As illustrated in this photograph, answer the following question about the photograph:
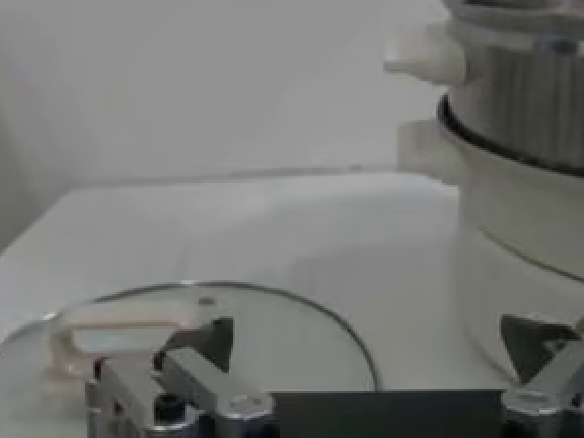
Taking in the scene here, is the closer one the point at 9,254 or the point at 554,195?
the point at 554,195

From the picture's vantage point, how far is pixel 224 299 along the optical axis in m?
0.513

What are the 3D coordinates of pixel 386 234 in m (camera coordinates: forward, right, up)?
(0.601, 0.086, -0.013)

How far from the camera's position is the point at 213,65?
0.712 meters

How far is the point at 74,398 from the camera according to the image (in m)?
0.425

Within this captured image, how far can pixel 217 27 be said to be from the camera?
695 mm

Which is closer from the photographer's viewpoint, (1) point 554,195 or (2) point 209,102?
(1) point 554,195

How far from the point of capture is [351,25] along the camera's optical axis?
0.679m

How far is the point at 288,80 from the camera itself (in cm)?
71.0

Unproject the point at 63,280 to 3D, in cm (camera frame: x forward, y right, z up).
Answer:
(58.0, -19.2, -5.1)

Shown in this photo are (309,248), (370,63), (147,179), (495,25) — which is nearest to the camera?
(495,25)

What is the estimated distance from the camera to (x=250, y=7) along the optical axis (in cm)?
68.2

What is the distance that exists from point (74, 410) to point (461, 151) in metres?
0.278

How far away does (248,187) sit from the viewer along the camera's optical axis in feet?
2.396

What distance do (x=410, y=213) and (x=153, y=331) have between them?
0.315m

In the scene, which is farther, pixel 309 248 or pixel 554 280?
pixel 309 248

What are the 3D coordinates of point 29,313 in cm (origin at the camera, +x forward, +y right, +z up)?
(53.6, -20.3, -7.2)

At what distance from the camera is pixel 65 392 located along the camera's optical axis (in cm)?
40.7

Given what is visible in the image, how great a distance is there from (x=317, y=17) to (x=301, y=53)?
42mm

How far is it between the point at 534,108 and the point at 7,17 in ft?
1.976

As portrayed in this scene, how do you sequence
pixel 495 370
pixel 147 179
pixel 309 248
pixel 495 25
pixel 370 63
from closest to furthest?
pixel 495 25 < pixel 495 370 < pixel 309 248 < pixel 370 63 < pixel 147 179

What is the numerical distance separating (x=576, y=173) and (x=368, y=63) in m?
0.424

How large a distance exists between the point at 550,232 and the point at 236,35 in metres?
0.458
